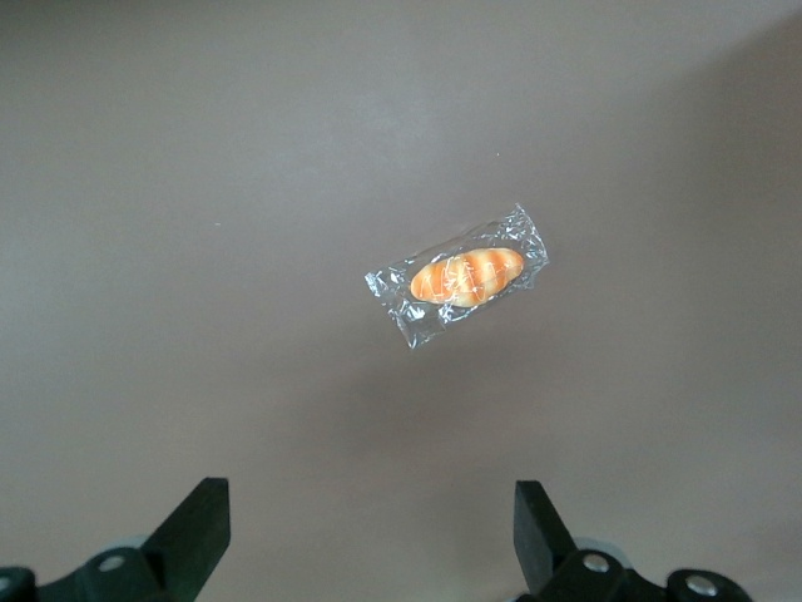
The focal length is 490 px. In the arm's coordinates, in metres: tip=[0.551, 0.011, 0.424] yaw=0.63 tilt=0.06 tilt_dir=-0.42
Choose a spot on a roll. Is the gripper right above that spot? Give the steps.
Roll: at (463, 277)
Going straight down, the gripper lands at: (381, 275)
Offset right in the image ~ 0.094 m
Offset up in the image ~ -0.002 m
Image right, in the arm's axes = (cos(yaw), sin(yaw)) = (cos(0.63), sin(0.63)) = (0.808, 0.589)
Image up, in the arm's axes = (-sin(yaw), cos(yaw)) = (-0.589, 0.808)
Move = offset right * image right + offset up * image up = 0.094 * (0.808, 0.589) + (-0.002) * (-0.589, 0.808) = (0.077, 0.054) m
New position = tip + move = (0.551, 0.011) + (0.077, 0.054) = (0.628, 0.065) m
Length of the move = sqrt(0.077**2 + 0.054**2) = 0.094 m
Lined up (within 0.02 m)? 0.094 >= 0.02, so no
